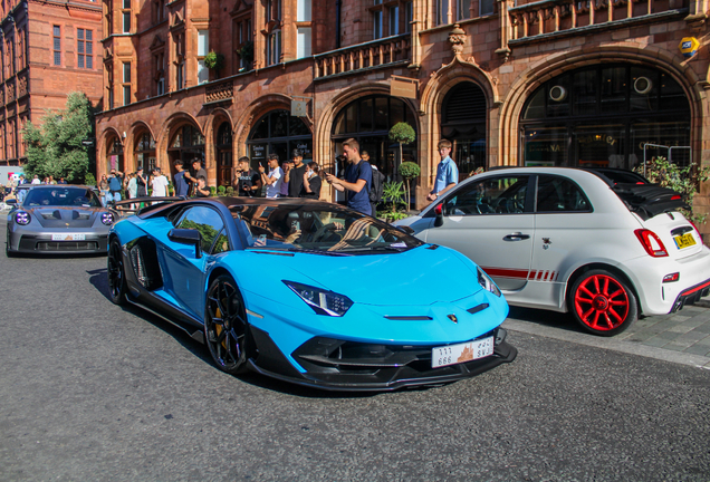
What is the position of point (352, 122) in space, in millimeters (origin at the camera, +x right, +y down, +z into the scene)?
(-93, -3949, 19719)

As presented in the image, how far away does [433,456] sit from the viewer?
2.89 meters

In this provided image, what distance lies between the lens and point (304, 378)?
135 inches

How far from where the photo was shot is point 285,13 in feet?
72.2

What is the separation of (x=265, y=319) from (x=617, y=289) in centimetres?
328

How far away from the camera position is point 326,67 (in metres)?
19.9

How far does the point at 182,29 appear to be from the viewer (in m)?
29.1

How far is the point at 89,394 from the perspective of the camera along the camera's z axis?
3.73 metres

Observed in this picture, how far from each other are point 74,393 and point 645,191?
16.2 feet

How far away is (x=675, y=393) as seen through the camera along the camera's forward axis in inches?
151

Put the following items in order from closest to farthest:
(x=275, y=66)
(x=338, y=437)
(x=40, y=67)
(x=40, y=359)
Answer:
(x=338, y=437) < (x=40, y=359) < (x=275, y=66) < (x=40, y=67)

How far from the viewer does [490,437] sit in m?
3.11

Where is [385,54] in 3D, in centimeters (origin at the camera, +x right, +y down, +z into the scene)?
(92, -559, 1775)

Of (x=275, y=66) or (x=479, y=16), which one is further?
(x=275, y=66)

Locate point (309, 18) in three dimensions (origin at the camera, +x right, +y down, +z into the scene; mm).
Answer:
(-1672, -8236, 21953)

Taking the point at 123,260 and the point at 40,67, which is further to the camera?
the point at 40,67

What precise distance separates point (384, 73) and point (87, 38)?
46.1 meters

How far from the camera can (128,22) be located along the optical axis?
36625mm

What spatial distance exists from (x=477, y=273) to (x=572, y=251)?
160 centimetres

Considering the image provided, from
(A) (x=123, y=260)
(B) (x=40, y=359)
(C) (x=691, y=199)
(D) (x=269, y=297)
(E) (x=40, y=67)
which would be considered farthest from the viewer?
(E) (x=40, y=67)

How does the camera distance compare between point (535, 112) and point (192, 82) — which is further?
point (192, 82)

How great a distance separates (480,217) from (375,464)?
3.84 metres

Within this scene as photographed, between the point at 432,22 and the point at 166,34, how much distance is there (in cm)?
2060
